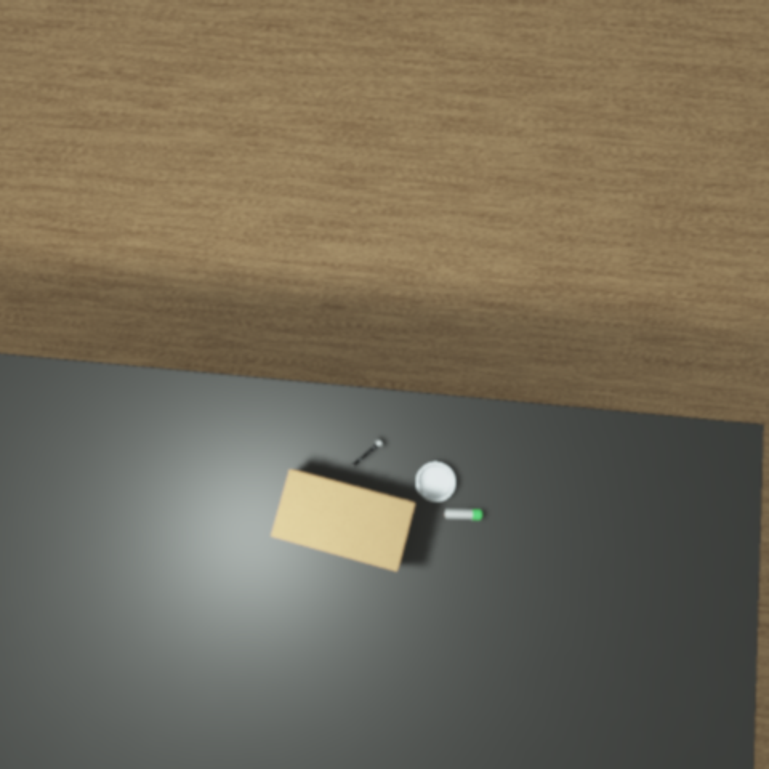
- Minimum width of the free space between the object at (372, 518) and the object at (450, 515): 4.6 centimeters
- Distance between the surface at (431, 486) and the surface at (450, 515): 4.8 centimeters
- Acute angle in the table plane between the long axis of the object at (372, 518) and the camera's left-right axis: 15°
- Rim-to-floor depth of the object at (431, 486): 1.1 centimeters
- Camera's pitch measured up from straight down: 7°
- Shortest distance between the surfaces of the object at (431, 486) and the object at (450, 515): 1.3 centimeters
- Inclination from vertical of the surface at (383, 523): 90°
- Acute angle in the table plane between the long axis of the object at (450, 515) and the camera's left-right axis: 2°
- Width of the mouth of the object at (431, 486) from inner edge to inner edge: 4.8 centimeters
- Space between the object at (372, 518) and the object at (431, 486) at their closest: 1.5 centimeters
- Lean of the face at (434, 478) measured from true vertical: 89°
